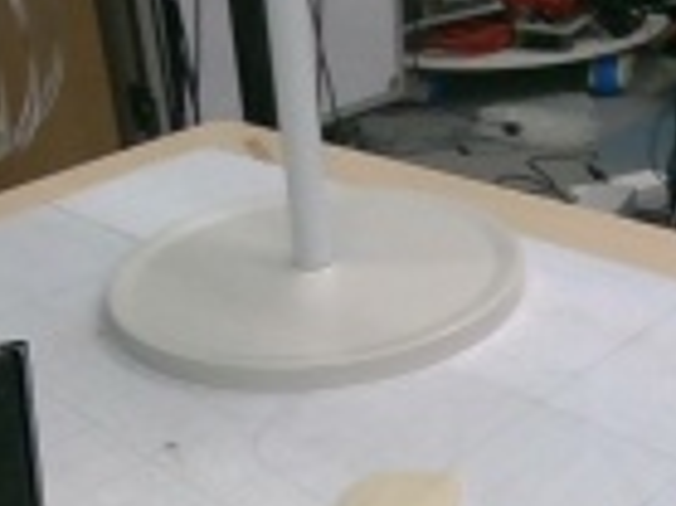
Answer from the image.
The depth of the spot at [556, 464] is 383 millimeters.
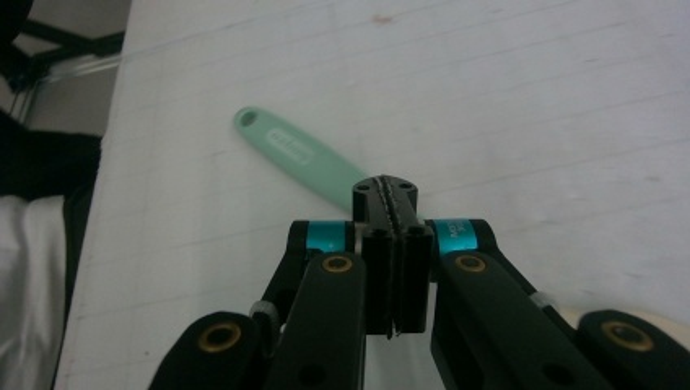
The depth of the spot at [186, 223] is 142 millimeters.
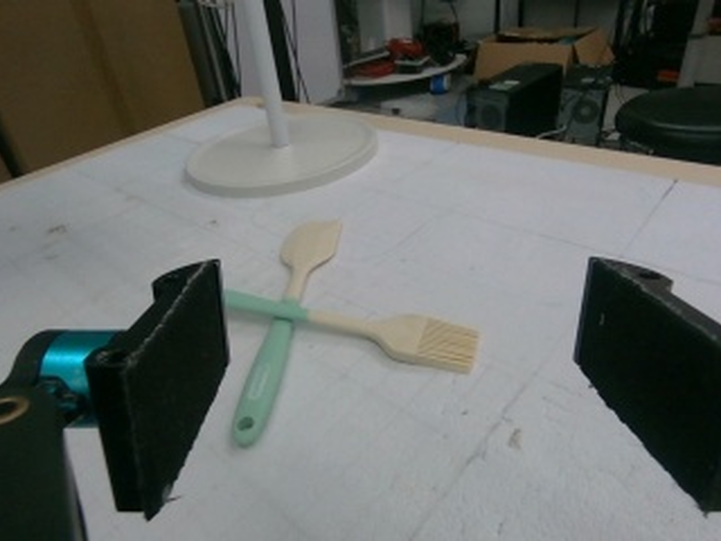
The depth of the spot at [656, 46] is 2445 millimeters.
